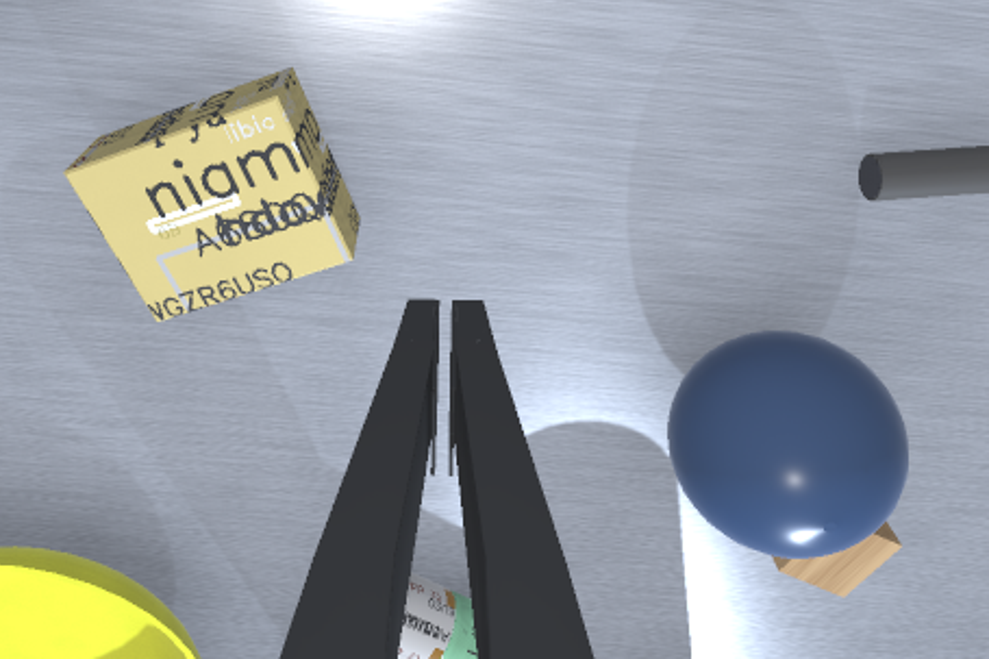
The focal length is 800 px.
Query: To aim at the battery at column 924, row 172, where should the TCP go, across and up or down? (Unit: mm)
Result: right: 139, then up: 13
Query: What left/right and up/down correction puts the ball at column 787, row 444 dead ahead of the jaws? (Unit: mm)
Result: right: 95, then down: 50
Query: In the wrist cam, what up/down offset separates the end effector's pointing axis from the box at column 220, row 196? (Unit: mm)
Result: up: 12
Query: Would you say the box at column 220, row 196 is left or right of the gripper?
Result: left
Query: Of the bowl at column 22, row 610 and the surface at column 587, row 372, which do my fingertips lie closer to?
Result: surface at column 587, row 372
Query: Break down the path from the hand to the surface at column 753, row 468 into its three gripper-frame parts. (Unit: mm)
Result: right: 87, then down: 58, then forward: 25
